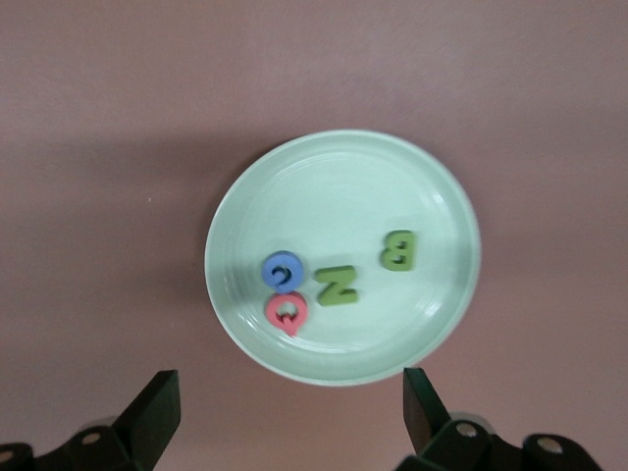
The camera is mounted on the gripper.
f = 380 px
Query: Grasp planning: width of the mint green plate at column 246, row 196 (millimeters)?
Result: 197 millimeters
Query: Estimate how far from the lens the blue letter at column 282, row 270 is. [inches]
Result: 11.3 inches
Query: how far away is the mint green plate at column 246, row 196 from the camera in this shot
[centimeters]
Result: 26.1 centimeters
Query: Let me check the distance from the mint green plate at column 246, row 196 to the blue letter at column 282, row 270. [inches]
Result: 2.5 inches
